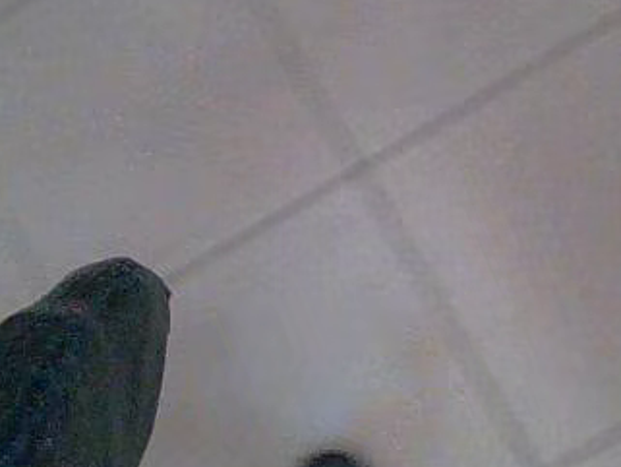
Query: How much distance separates the camera from point x=97, y=274?
a: 44.1cm
b: 20.2cm
c: 9.2cm
d: 96.5cm
Result: c
Query: Which is farther out, point x=113, y=299 or point x=438, y=181?
a: point x=438, y=181
b: point x=113, y=299
Result: a
Query: How far back from the lens is point x=76, y=318?
a: 4.3cm
b: 7.7cm
c: 2.3cm
Result: b
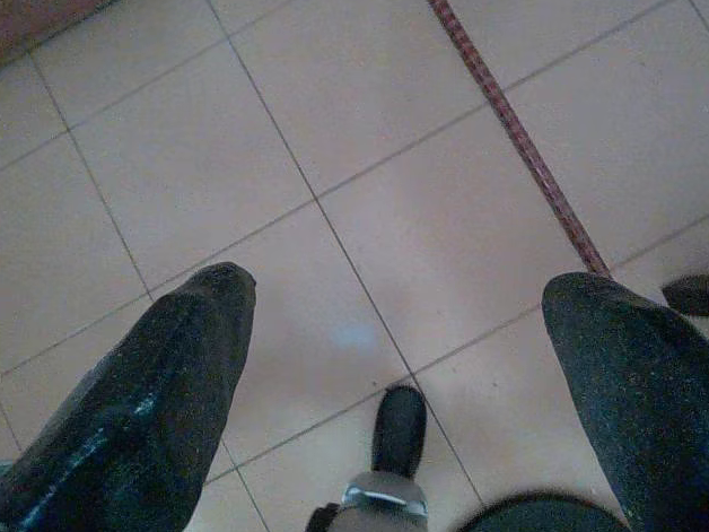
Query: How much distance separates the camera from point x=577, y=96?
a: 63.4cm
b: 120.2cm
Result: a
Query: Which is farther out, point x=394, y=118 or point x=618, y=415?
a: point x=394, y=118
b: point x=618, y=415
Result: a
Query: How far back from the lens is point x=419, y=28?
a: 66.3cm
b: 97.5cm
Result: a
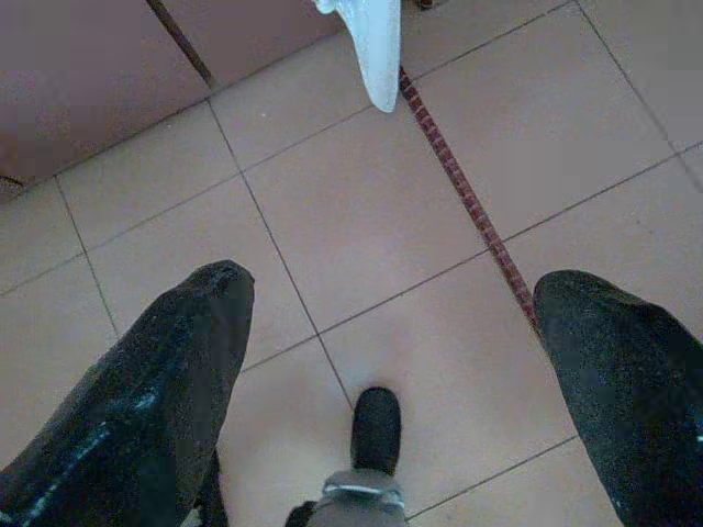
Query: How much distance separates the camera from point x=548, y=300?
a: 2.9cm
b: 9.5cm
c: 1.6cm
d: 5.2cm
Result: b
Query: Which is farther out, point x=186, y=435 or point x=508, y=337?
a: point x=186, y=435
b: point x=508, y=337
Result: b
Query: How far back from the lens is point x=93, y=306?
a: 158.9cm
b: 72.5cm
Result: b
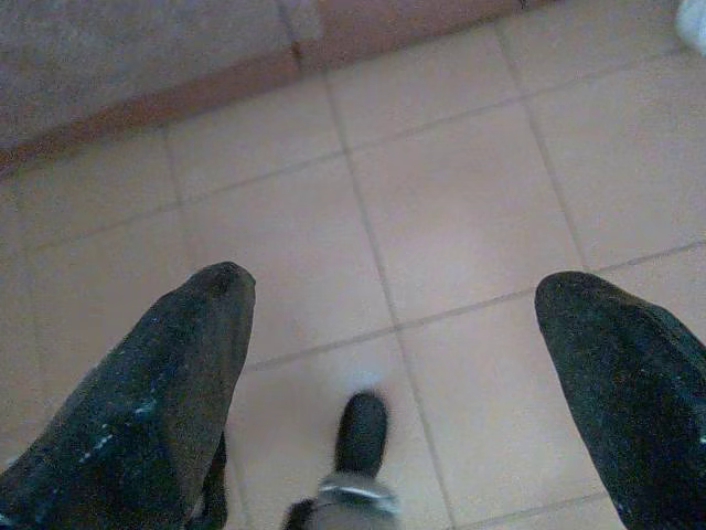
Query: How much distance separates the camera from point x=583, y=331?
a: 4.0cm
b: 8.2cm
Result: b
Query: Which is farther out, point x=410, y=150 or point x=674, y=474?
a: point x=674, y=474
b: point x=410, y=150
Result: b
Query: How far back from the lens is point x=233, y=19?
a: 85.8cm
b: 52.3cm
Result: b
